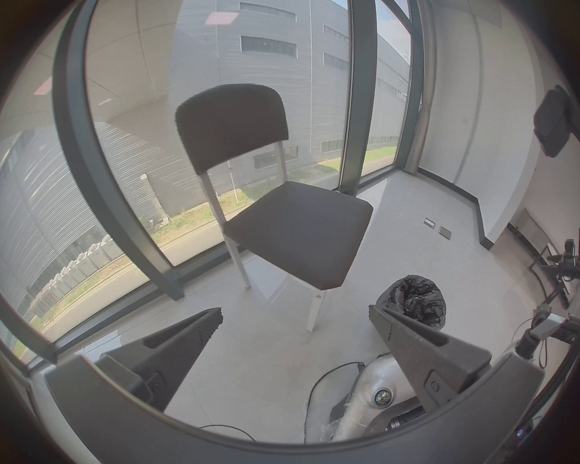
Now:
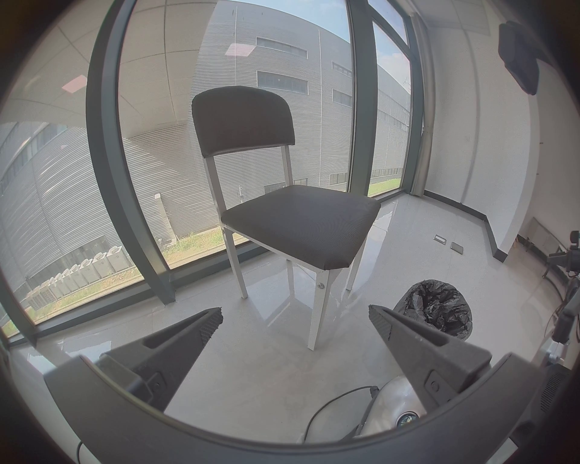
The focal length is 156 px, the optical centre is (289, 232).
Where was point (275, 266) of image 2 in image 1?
hidden
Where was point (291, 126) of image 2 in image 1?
[283, 120]
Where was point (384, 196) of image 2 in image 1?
[377, 174]
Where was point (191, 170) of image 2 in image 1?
[181, 171]
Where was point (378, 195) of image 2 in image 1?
[371, 174]
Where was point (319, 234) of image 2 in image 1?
[317, 255]
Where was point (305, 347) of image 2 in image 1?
[305, 329]
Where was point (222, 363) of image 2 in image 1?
[236, 348]
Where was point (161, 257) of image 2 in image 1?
[162, 255]
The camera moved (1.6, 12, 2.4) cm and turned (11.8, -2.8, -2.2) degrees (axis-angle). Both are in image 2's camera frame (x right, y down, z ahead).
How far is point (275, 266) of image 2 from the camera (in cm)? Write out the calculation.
In image 1: hidden, so can't triangulate
Depth ≈ 84.1 cm
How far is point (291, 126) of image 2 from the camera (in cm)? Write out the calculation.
In image 1: (283, 120)
Lens distortion: too large to triangulate
Depth ≈ 55.2 cm
